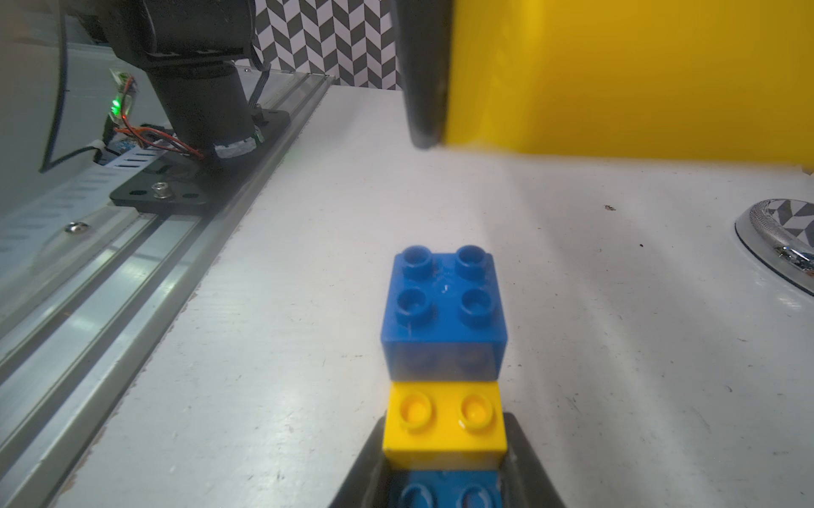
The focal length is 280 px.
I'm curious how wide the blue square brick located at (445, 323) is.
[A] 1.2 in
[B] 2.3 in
[A]

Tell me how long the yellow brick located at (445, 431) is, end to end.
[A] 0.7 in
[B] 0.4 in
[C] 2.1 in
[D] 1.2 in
[D]

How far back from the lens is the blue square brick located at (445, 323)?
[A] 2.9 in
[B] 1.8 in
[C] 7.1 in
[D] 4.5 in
[A]

